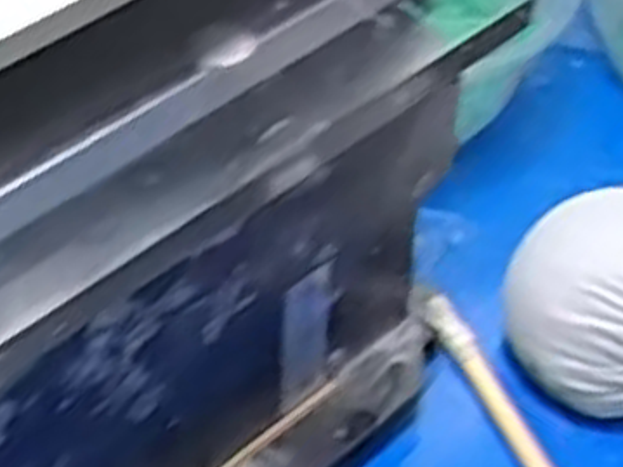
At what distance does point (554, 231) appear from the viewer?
36.8 cm

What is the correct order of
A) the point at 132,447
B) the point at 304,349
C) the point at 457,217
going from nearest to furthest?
the point at 132,447, the point at 304,349, the point at 457,217

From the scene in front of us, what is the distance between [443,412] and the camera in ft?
1.228

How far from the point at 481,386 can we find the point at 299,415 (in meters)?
0.057

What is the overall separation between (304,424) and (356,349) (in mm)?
28

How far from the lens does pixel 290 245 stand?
0.985 ft

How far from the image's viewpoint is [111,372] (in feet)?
0.893

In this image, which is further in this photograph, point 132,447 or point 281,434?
point 281,434

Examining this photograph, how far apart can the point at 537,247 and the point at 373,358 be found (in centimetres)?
5.6

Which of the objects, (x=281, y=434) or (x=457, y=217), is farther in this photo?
(x=457, y=217)

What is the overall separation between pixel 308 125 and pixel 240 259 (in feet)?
0.106

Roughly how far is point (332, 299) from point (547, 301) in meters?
0.064

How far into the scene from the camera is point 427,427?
37.1cm

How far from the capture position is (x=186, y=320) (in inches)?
11.11

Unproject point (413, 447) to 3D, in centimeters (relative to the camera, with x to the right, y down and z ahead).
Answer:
(2.9, 6.0, 36.6)

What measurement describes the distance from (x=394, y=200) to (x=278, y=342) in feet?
0.150

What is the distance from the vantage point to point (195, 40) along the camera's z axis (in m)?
0.249

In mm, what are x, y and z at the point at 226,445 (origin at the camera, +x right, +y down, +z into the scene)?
(-22, 55, 344)

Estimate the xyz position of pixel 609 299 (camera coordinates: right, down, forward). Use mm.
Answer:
(80, 18, 347)

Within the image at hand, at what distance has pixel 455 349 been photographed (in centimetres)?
38.4

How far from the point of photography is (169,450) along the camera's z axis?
319 millimetres

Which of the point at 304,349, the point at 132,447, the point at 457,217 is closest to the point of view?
the point at 132,447

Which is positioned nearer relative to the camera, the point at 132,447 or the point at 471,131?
the point at 132,447
